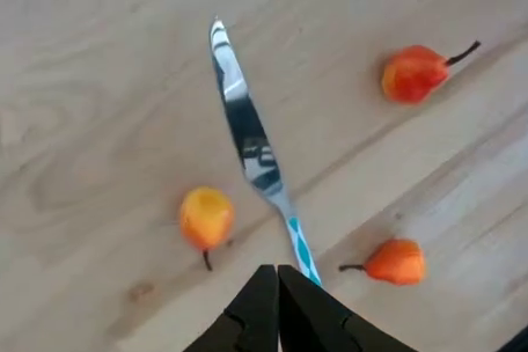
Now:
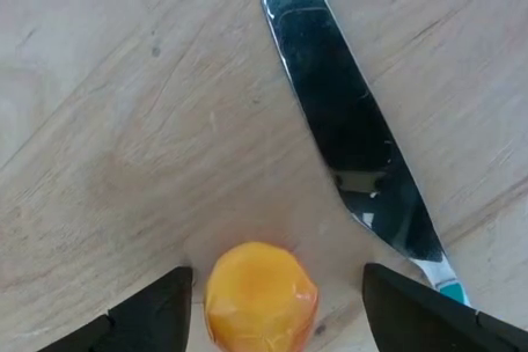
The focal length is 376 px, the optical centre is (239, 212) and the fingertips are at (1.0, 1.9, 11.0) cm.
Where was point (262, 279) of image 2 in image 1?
[209, 200]
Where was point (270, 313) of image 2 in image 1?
[211, 215]
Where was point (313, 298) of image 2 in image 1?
[229, 215]
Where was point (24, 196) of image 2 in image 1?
[77, 153]
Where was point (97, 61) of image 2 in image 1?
[136, 88]
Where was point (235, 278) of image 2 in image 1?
[196, 199]
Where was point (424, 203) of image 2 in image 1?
[279, 175]
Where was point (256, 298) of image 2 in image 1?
[205, 207]
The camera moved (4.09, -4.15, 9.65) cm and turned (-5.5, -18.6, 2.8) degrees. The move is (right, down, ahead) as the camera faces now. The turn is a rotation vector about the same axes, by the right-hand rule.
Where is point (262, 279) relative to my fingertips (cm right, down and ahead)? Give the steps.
In image 1: (209, 200)
Lens distortion: small
With the camera's turn undone = (209, 200) rotated by (5.5, 18.6, -2.8) degrees = (332, 161)
Shift in y = 161 - 279 = -118 px
Pixels from centre = 161 - 212 = -51 px
Depth = (focal length * move down - pixels from centre * move ahead) / shift = (376 * (-4.15) - (-51) * 9.65) / (-118) = (-1560.4 - (-492.15)) / (-118) = -1068.25 / (-118) = 9.1 cm
Right of the camera = (x - centre x) * depth / focal length = (262 - 239) * 9.1 / 376 = 0.6 cm
Down from the camera = (y - centre y) * depth / focal length = (279 - 212) * 9.1 / 376 = 1.6 cm
Offset = (right, down, depth) - fingertips = (0.6, 1.6, 9.1) - (1.0, 1.9, 11.0) = (-0.4, -0.3, -1.9) cm
Between the fingers? yes
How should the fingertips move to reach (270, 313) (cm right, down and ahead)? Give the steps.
In image 1: (211, 215)
Lens distortion: small
With the camera's turn undone = (211, 215) rotated by (5.5, 18.6, -2.8) degrees = (335, 176)
Shift in y = 176 - 313 = -137 px
Pixels from centre = 176 - 212 = -36 px
Depth = (focal length * move down - pixels from centre * move ahead) / shift = (376 * (-4.15) - (-36) * 9.65) / (-137) = (-1560.4 - (-347.4)) / (-137) = -1213 / (-137) = 8.9 cm
Right of the camera = (x - centre x) * depth / focal length = (270 - 239) * 8.9 / 376 = 0.7 cm
Down from the camera = (y - centre y) * depth / focal length = (313 - 212) * 8.9 / 376 = 2.4 cm
Offset = (right, down, depth) - fingertips = (0.7, 2.4, 8.9) - (1.0, 1.9, 11.0) = (-0.3, 0.5, -2.1) cm
Between the fingers? yes
